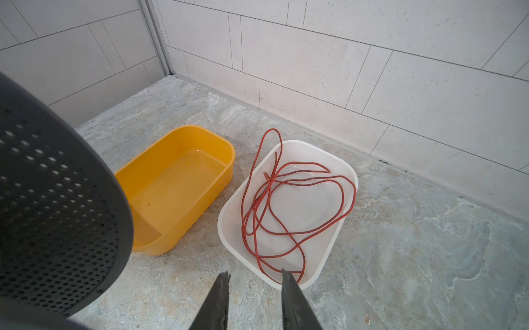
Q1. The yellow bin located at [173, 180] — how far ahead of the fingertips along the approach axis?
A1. 11.6 in

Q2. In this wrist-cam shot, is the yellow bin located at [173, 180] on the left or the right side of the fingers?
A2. left

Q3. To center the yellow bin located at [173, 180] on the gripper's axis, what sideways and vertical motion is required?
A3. left: 6.7 in, down: 3.8 in

